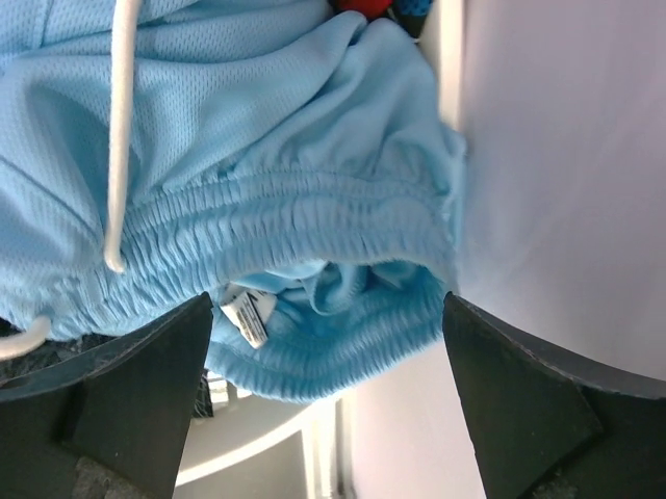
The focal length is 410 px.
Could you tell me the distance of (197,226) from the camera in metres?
0.17

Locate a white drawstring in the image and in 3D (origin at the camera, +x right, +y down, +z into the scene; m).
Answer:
(118, 136), at (-0.066, -0.035, 0.126)

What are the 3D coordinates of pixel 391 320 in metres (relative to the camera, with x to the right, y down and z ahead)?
(0.030, 0.034, 0.200)

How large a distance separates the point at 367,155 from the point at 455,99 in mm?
50

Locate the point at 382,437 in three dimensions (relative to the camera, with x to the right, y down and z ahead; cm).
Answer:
(4.8, 17.3, 37.6)

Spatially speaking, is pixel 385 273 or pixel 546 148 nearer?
pixel 546 148

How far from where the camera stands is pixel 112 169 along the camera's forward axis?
0.429 feet

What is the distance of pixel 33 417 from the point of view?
2.41 inches

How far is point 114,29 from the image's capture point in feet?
0.38

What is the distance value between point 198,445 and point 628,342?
22.1 centimetres

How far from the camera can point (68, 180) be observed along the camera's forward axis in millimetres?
125

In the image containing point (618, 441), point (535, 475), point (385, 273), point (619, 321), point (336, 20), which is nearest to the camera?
point (618, 441)

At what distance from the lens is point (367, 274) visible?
0.724 ft

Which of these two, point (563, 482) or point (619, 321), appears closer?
point (563, 482)

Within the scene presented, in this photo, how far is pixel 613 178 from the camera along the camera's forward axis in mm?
119

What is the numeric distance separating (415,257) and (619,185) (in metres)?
0.07

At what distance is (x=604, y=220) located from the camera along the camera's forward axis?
12.4 centimetres

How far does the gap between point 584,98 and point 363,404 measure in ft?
1.17
